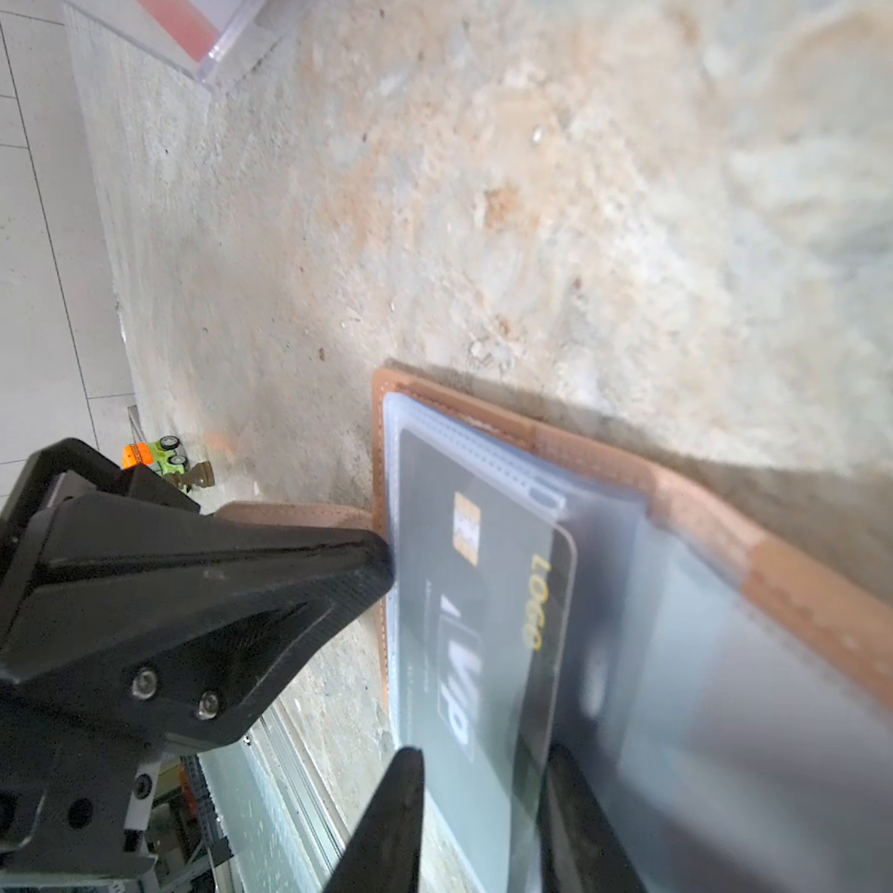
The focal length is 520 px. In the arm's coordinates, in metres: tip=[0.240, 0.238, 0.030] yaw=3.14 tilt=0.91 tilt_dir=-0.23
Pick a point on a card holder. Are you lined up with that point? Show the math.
Card holder: pixel (883, 637)
Where the gripper would land if lowered straight down: (529, 735)
Error right in the image ≈ 0.048 m
Error up in the image ≈ 0.044 m
Image right, in the arm's axes = (cos(yaw), sin(yaw)) = (cos(3.14), sin(3.14)) = (-1.000, 0.002)
Image up, in the arm's axes = (-sin(yaw), cos(yaw)) = (-0.002, -1.000)
Move = error right * image right + error up * image up = 0.048 * (-1.000, 0.002) + 0.044 * (-0.002, -1.000) = (-0.048, -0.044) m
Target = tip + move = (0.240, 0.238) + (-0.048, -0.044) = (0.192, 0.194) m
Length of the move = sqrt((-0.048)^2 + (-0.044)^2) = 0.065 m
Lined up (within 0.02 m)? 0.065 >= 0.02, so no
